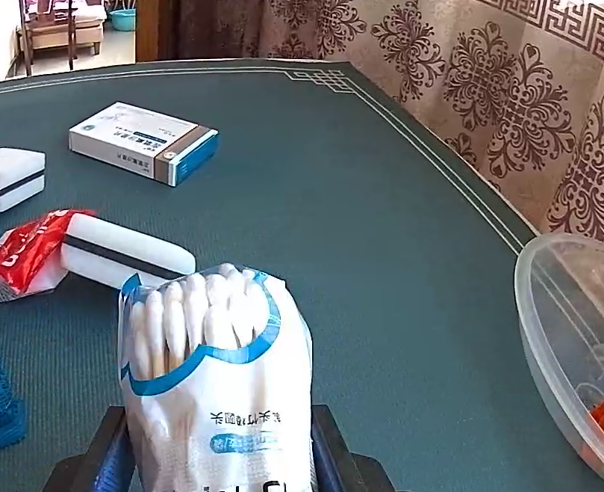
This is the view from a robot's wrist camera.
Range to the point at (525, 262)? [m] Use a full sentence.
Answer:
Relative to the camera, the point at (525, 262) sits at a depth of 0.277 metres.
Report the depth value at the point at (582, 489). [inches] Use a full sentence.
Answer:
The camera sees the point at (582, 489) at a depth of 7.7 inches.
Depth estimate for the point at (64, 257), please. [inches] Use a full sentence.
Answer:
The point at (64, 257) appears at a camera distance of 7.7 inches.
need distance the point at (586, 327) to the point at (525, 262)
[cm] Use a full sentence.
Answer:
The point at (525, 262) lies at a distance from the point at (586, 327) of about 8.6 centimetres.
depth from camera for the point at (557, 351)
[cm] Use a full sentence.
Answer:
Looking through the camera, the point at (557, 351) is about 27.1 centimetres away.
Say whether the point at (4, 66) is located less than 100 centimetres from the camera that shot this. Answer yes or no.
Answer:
No.
